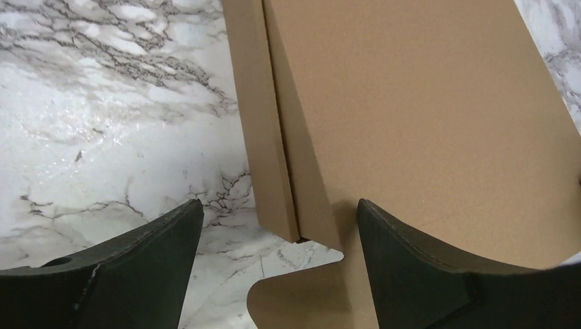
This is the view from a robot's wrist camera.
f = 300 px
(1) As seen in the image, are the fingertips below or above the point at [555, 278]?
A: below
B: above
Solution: B
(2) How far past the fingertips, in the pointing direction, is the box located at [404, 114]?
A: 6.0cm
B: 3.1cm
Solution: A
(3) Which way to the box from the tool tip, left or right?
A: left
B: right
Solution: B
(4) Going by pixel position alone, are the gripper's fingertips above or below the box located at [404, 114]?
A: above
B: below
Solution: B
